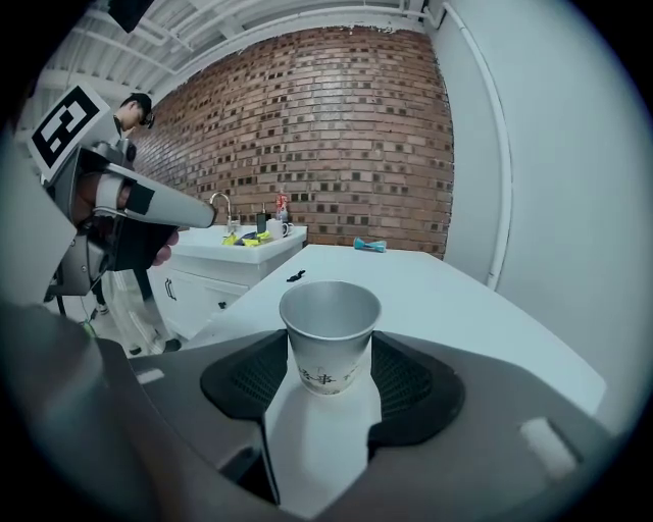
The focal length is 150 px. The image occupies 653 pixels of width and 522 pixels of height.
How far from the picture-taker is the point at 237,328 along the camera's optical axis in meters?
0.18

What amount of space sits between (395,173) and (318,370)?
909mm

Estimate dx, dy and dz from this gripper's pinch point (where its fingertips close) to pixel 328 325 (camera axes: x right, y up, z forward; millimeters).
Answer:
(8, -2, 11)

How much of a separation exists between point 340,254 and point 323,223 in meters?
0.34

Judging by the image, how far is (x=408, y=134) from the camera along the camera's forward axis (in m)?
0.65

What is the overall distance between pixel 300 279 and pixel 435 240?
0.82 m

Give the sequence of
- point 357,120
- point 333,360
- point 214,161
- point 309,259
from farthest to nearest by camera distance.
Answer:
point 214,161 > point 357,120 > point 309,259 > point 333,360

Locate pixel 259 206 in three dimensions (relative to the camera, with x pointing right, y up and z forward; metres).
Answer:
(-0.428, 0.328, 0.902)

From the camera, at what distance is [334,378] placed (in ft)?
0.33

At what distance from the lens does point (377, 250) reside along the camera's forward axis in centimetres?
64.4

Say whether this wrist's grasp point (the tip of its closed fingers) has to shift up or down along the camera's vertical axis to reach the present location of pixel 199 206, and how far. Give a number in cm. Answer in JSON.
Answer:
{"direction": "up", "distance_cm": 9.8}

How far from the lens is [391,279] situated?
367 mm

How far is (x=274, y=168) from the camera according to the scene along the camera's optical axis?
2.701 ft

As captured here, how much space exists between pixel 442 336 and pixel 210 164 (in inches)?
58.75

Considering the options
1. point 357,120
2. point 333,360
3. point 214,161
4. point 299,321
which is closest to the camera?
point 333,360

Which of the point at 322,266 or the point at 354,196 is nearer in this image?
the point at 322,266

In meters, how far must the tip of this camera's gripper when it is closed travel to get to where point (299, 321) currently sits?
0.01

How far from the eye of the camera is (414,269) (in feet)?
1.47

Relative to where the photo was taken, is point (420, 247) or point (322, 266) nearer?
point (322, 266)

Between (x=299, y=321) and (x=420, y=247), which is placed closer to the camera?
(x=299, y=321)

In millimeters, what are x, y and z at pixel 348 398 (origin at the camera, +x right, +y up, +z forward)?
(18, -121, 104)

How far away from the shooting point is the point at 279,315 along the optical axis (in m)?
0.22

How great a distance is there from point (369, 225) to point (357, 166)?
1.091 ft

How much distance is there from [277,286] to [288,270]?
100 millimetres

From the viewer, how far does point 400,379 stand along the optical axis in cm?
6.1

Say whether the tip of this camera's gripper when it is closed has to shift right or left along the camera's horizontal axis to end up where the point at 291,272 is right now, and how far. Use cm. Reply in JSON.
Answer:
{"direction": "left", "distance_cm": 8.5}

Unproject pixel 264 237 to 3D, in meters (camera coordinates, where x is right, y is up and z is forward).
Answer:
(-0.229, 0.077, 0.538)
